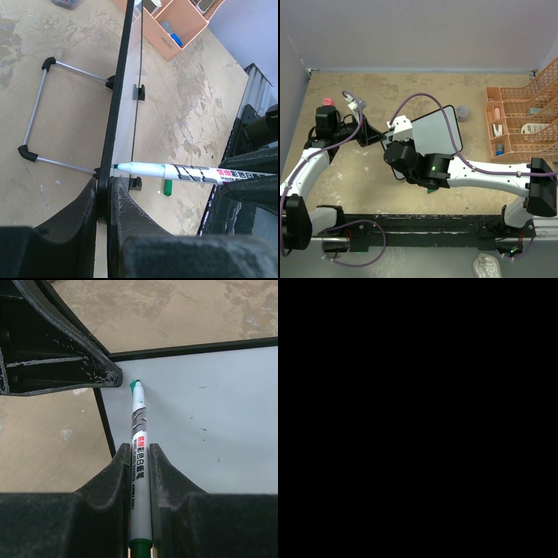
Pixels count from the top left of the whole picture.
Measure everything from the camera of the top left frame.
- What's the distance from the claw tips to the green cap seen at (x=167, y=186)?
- around 27.3 centimeters
